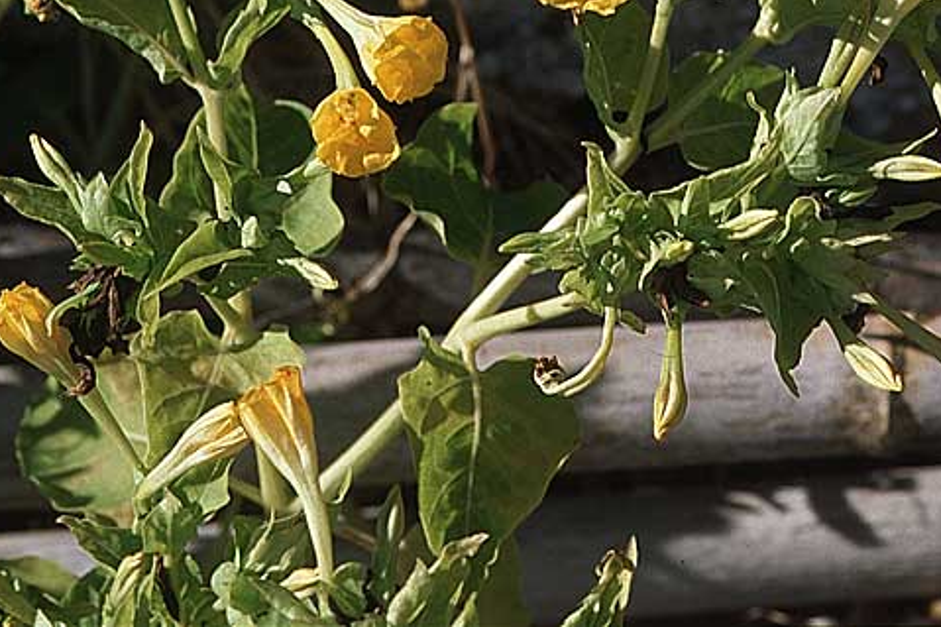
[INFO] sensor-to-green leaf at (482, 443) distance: 537 mm
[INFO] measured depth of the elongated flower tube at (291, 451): 503 mm
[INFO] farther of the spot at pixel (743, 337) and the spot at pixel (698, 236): the spot at pixel (743, 337)
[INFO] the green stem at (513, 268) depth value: 533 mm
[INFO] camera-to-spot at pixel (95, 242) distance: 503 mm
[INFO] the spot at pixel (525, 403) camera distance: 539 mm
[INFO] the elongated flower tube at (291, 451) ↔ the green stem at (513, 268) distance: 61 mm
